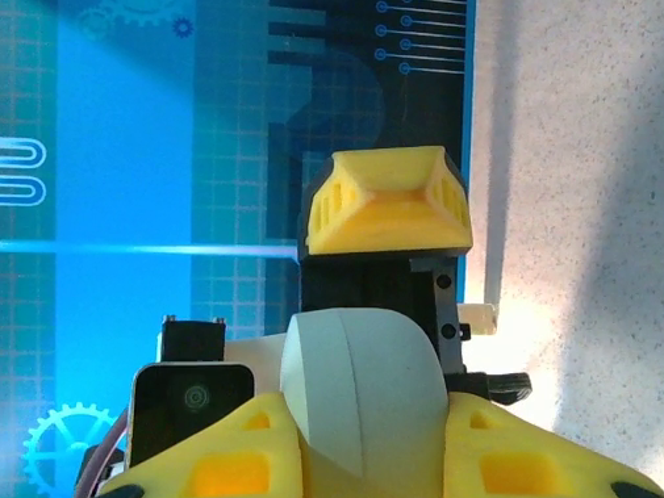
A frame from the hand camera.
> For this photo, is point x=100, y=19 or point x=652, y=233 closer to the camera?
Point x=652, y=233.
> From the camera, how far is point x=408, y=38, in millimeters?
Approximately 789 mm.
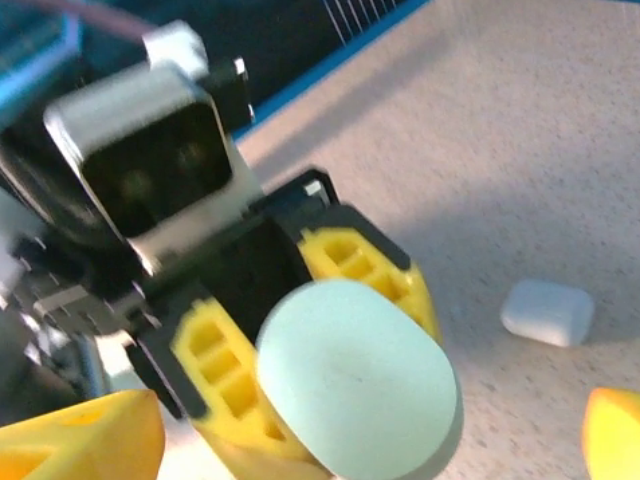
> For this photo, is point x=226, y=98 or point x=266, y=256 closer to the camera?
Point x=226, y=98.
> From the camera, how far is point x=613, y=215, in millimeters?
Approximately 397 mm.
